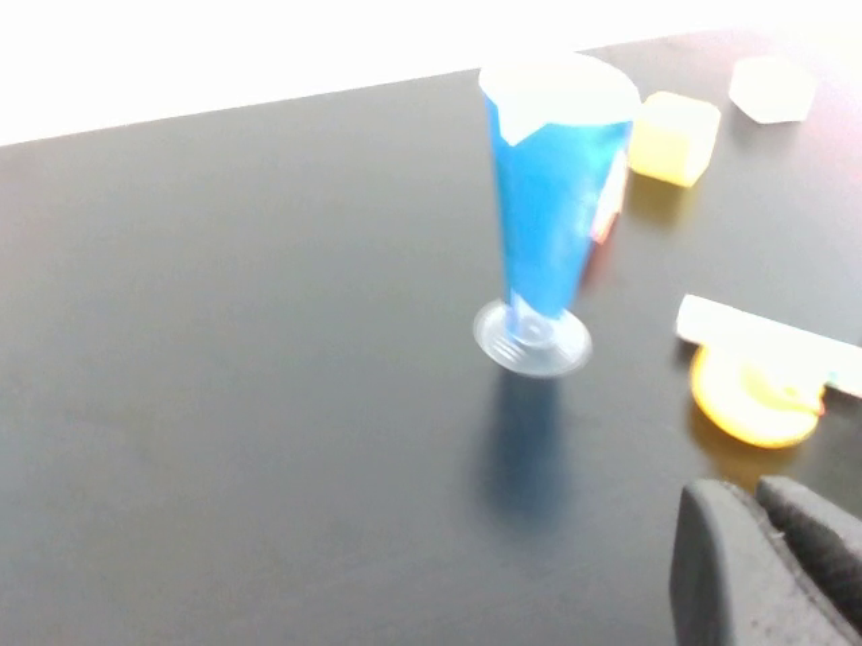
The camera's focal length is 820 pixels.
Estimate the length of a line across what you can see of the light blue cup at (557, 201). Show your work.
Real size ~ 14.0 cm
Edges: (554, 375), (560, 57)
Size in pixels = sqrt((560 - 554)**2 + (375 - 57)**2) = 318 px
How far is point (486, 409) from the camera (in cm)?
36.0
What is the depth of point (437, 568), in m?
0.298
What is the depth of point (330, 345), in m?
0.391
